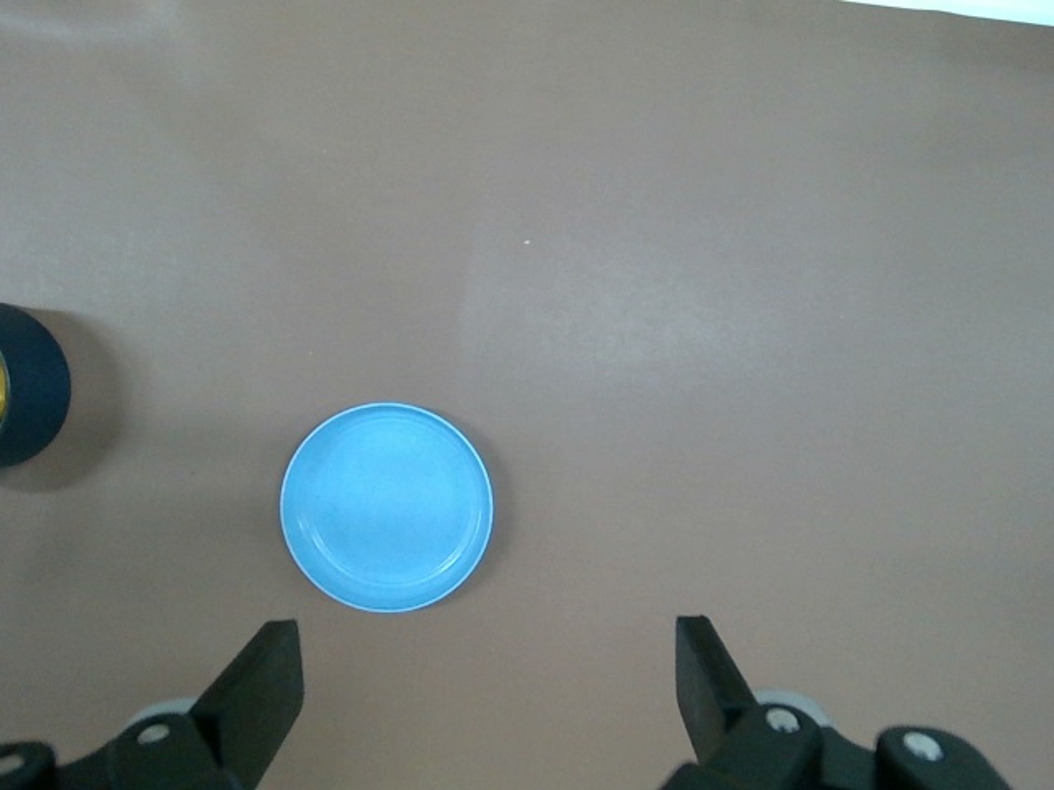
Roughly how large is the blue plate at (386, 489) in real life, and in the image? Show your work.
Real span ≈ 19.7 cm
Edge pixels: (280, 507), (491, 507)
Apparent span = 491 - 280 = 211 px
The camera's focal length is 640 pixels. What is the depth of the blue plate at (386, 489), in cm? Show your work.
Distance from the camera = focal length * real span / apparent span = 640 * 19.7 / 211 = 59.8 cm
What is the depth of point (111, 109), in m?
0.59
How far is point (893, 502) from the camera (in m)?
0.62
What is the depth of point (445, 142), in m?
0.60
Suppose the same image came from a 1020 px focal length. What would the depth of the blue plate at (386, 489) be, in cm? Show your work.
Distance from the camera = focal length * real span / apparent span = 1020 * 19.7 / 211 = 95.2 cm
